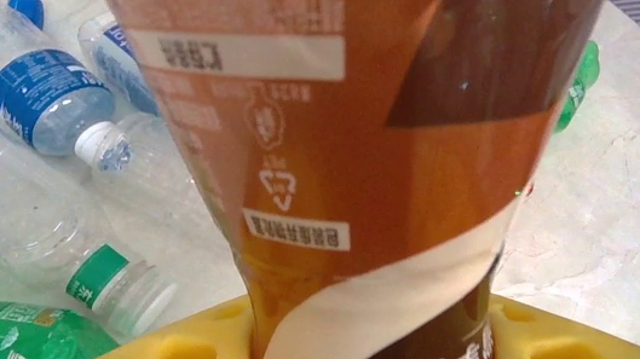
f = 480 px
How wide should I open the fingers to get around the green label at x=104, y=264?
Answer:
1.9 centimeters
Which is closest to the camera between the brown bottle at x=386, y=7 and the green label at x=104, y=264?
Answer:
the brown bottle
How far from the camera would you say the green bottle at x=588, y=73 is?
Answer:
46.0 centimeters
